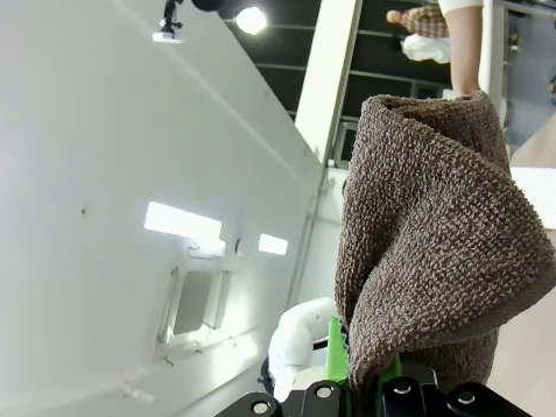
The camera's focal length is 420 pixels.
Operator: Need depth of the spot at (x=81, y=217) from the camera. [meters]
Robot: About 2.03 m.
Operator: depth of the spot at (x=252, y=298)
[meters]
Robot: About 4.45 m.
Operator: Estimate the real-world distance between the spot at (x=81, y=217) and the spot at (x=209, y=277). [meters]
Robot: About 1.53 m.
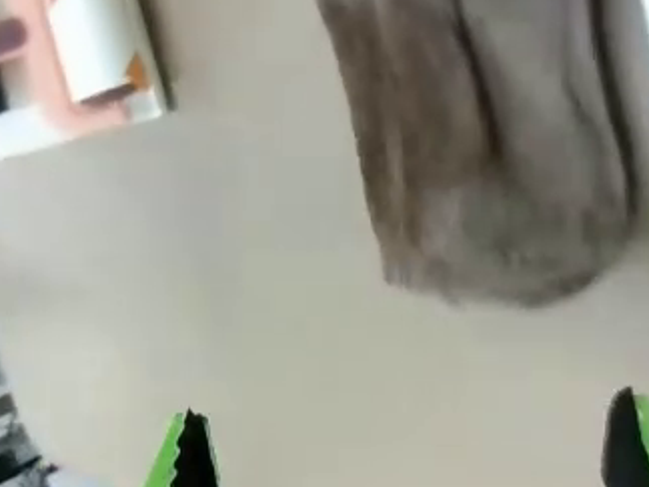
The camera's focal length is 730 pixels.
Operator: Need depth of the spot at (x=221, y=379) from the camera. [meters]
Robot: About 0.47 m.
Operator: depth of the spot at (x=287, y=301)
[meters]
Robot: About 0.40 m.
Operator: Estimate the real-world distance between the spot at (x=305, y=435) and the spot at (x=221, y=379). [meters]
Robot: About 0.08 m.
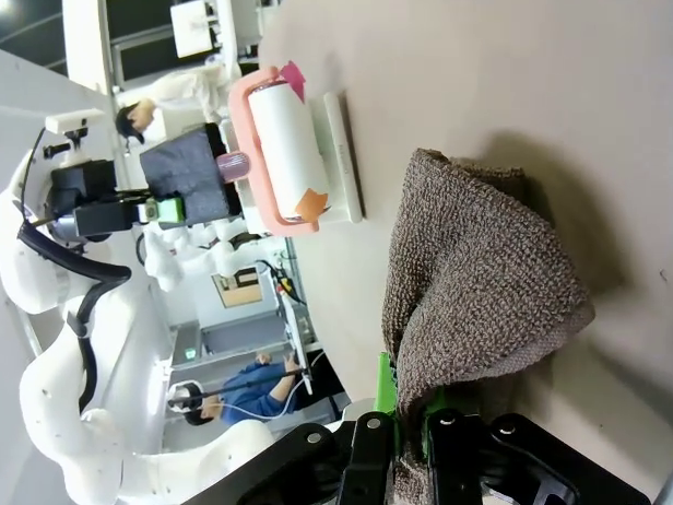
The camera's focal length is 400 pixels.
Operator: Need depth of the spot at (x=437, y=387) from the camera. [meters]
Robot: About 0.11 m.
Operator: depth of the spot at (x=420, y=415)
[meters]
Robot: About 0.11 m.
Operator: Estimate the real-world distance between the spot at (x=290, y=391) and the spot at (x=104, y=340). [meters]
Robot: About 2.10 m.
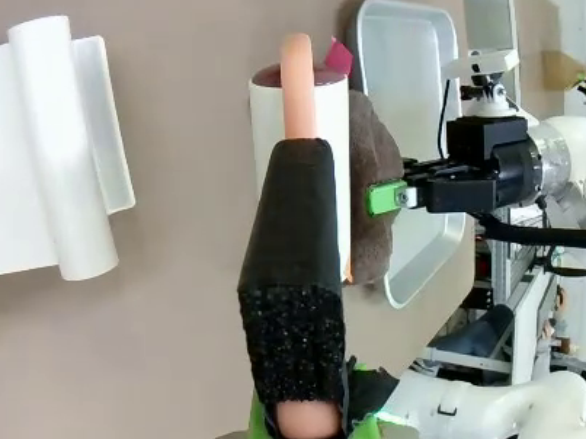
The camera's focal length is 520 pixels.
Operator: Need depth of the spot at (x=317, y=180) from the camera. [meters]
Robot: About 0.14 m.
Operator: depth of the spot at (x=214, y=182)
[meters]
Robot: About 0.39 m.
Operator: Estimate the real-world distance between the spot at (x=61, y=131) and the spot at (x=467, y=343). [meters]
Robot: About 2.37 m.
